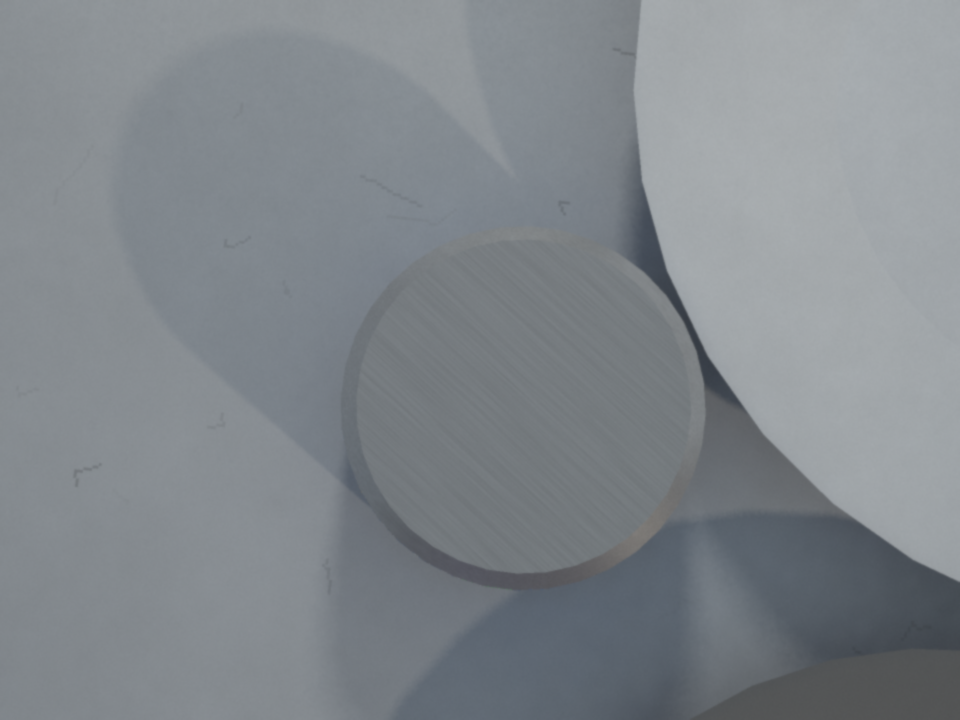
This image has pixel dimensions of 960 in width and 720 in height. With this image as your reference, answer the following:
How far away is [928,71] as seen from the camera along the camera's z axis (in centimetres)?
34.5

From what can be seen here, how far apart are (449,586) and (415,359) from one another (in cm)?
6.5

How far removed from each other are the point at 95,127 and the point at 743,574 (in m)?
0.20

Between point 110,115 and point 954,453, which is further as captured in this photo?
point 110,115

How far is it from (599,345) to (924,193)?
4.02 inches

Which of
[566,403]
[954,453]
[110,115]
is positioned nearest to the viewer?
[566,403]

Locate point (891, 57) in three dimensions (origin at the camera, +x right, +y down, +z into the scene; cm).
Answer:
(10.7, -7.9, 34.5)

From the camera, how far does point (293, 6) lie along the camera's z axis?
1.149ft

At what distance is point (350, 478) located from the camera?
13.25 inches

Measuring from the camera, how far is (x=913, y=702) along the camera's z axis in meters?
0.31

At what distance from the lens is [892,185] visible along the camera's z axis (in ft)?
1.12

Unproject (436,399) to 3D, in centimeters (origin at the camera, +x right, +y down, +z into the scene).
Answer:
(-1.0, 0.9, 30.4)

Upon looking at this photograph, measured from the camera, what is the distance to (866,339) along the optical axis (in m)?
0.33

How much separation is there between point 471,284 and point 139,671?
0.13 metres

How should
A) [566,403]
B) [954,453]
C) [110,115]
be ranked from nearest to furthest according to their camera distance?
[566,403] < [954,453] < [110,115]

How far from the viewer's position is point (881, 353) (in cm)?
33.2

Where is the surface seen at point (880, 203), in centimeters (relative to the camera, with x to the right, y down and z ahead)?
(10.3, -4.0, 34.1)

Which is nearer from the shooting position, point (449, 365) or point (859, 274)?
point (449, 365)

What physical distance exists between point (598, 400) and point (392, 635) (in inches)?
3.25

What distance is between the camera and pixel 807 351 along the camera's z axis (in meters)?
0.33

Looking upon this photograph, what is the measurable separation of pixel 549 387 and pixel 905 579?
0.11m

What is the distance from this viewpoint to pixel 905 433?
1.063 feet

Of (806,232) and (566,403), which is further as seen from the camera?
(806,232)
